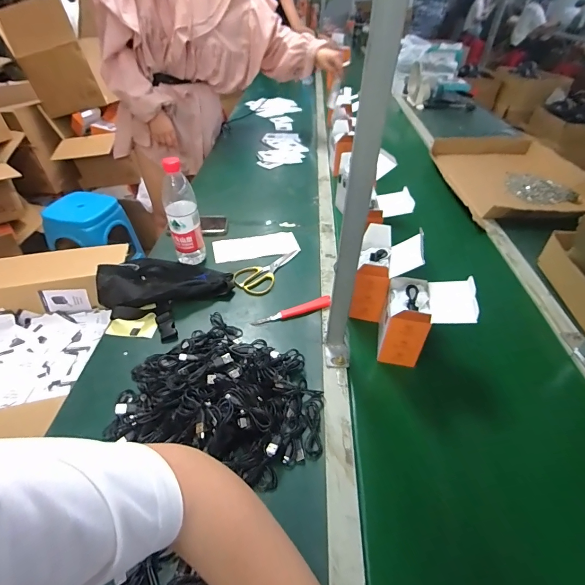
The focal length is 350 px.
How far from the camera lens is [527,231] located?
0.913 meters

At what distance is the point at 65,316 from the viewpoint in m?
0.850

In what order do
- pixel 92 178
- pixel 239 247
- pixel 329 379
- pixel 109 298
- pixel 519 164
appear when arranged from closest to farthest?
pixel 329 379, pixel 109 298, pixel 239 247, pixel 519 164, pixel 92 178

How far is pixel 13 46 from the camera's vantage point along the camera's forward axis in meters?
1.561

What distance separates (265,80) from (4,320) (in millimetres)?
1835

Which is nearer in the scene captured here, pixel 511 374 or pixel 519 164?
pixel 511 374

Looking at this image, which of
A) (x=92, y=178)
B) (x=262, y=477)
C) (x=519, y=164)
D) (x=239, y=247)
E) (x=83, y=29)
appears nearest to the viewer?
(x=262, y=477)

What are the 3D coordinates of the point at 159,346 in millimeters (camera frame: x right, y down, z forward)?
(-230, 94, 604)

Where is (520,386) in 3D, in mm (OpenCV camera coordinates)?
(410, 169, 631)

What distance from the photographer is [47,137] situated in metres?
1.807

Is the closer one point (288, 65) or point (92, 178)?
point (288, 65)

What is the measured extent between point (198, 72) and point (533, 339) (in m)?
1.269

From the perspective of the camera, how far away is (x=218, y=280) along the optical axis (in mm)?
703

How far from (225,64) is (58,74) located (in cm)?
93.0

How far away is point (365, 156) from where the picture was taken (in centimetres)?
41.8

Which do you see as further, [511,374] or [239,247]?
[239,247]

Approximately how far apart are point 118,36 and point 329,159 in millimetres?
735

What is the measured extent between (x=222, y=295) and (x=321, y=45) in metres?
0.948

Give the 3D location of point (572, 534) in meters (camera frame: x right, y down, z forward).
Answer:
(0.343, 0.296, 0.426)

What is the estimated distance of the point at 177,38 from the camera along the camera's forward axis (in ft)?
3.509

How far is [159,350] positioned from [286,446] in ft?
0.896

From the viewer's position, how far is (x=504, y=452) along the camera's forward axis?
0.554 meters

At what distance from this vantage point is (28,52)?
5.161 feet
